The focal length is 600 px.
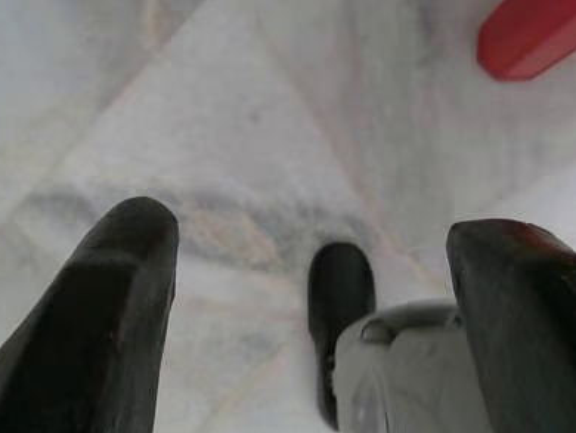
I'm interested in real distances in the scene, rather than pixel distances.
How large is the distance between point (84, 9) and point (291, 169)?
0.978 ft

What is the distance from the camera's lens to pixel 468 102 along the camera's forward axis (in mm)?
655

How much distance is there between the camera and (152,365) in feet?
0.283

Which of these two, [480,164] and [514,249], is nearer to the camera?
[514,249]

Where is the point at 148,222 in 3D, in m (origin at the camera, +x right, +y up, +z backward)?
(-0.022, -0.001, -0.093)

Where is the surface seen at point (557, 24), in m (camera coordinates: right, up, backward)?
(0.235, 0.168, -0.519)

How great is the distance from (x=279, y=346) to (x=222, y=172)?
20.0cm

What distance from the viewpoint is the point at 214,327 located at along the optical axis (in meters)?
0.652

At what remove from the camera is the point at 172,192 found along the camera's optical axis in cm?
65.7

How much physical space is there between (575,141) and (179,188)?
17.21 inches

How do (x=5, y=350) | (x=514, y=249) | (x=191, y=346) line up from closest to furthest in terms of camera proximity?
1. (x=5, y=350)
2. (x=514, y=249)
3. (x=191, y=346)

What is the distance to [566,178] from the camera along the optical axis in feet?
2.148

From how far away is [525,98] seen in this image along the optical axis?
0.656 meters

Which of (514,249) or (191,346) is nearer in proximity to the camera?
(514,249)

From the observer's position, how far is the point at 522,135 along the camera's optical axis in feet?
2.149

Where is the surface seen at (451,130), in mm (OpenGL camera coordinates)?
(179, 95, -655)

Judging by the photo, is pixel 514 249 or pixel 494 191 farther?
pixel 494 191

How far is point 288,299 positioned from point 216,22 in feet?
1.041

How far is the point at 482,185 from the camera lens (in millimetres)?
654

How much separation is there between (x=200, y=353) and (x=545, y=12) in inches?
18.89

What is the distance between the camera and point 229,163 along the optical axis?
25.82 inches

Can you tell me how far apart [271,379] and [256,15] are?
40.1 centimetres

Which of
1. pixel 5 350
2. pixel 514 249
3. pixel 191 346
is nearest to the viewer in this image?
pixel 5 350
